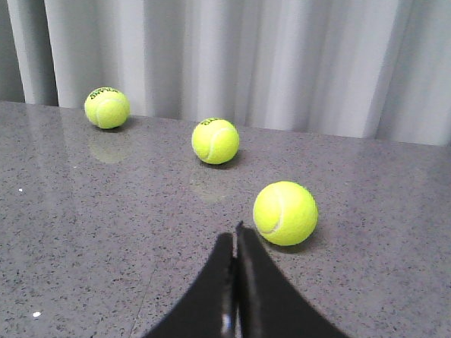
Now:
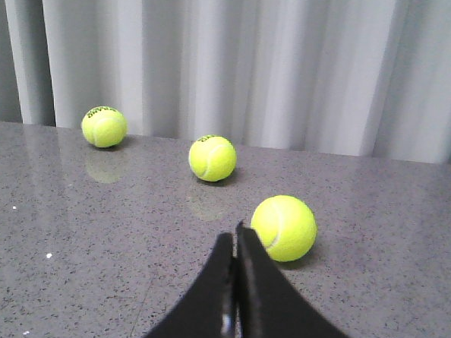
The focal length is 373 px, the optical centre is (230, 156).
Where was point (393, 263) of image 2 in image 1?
[392, 248]
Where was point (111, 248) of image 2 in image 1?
[117, 231]
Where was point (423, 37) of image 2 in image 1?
[431, 17]
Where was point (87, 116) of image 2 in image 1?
[90, 97]
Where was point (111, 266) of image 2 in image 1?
[117, 249]
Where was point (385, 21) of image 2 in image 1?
[392, 1]
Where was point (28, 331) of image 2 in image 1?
[39, 312]
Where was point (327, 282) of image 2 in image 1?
[327, 265]
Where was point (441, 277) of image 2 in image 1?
[439, 262]
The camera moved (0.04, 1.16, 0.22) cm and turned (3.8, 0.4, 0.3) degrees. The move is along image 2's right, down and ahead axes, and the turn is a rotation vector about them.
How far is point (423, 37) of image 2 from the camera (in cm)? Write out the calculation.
Match in image 1: (431, 17)
Lens distortion: small
Corrected for the turn = (431, 17) rotated by (-3.8, -0.4, -0.3) degrees = (423, 44)
Parallax in y = 44 − 37 = 7 px, too small to triangulate
Estimated depth ≈ 61.6 cm
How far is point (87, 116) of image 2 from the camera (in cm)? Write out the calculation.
Match in image 1: (90, 97)
Lens distortion: small
Corrected for the turn = (90, 97) rotated by (-3.8, -0.4, -0.3) degrees = (88, 123)
Parallax in y = 123 − 116 = 7 px, too small to triangulate
Estimated depth ≈ 59.4 cm
